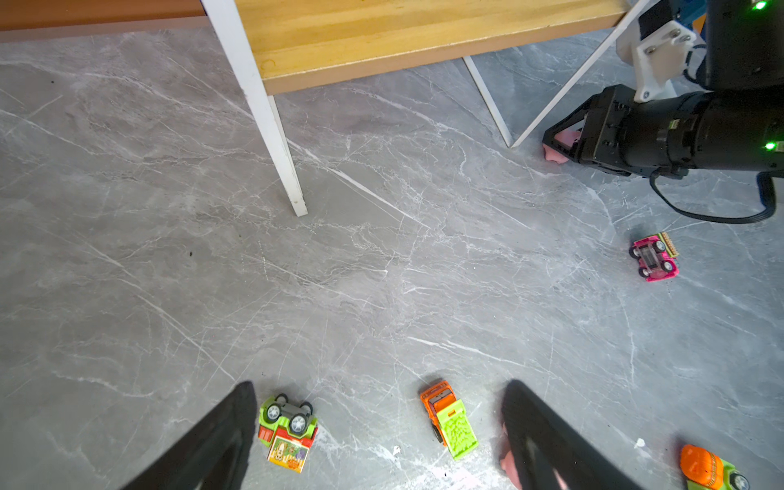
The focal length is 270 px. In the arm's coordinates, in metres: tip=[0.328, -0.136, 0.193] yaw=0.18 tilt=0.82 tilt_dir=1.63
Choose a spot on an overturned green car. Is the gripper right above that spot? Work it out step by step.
Overturned green car: at (288, 428)
Going straight down, the gripper lands at: (356, 365)
Error right in the picture ≈ -0.053 m
Error up in the picture ≈ -0.041 m
Picture right, in the arm's axes = (cos(yaw), sin(yaw)) = (cos(0.18), sin(0.18)) = (0.984, 0.179)
Picture up, in the arm's axes = (-sin(yaw), cos(yaw)) = (-0.179, 0.984)
Move = error right * picture right + error up * picture up = -0.053 * (0.984, 0.179) + (-0.041) * (-0.179, 0.984) = (-0.045, -0.050) m
New position = tip + move = (0.328, -0.136) + (-0.045, -0.050) = (0.283, -0.186) m
Length of the move = sqrt((-0.045)^2 + (-0.050)^2) = 0.067 m
Lined up (within 0.02 m)? 0.067 >= 0.02, so no
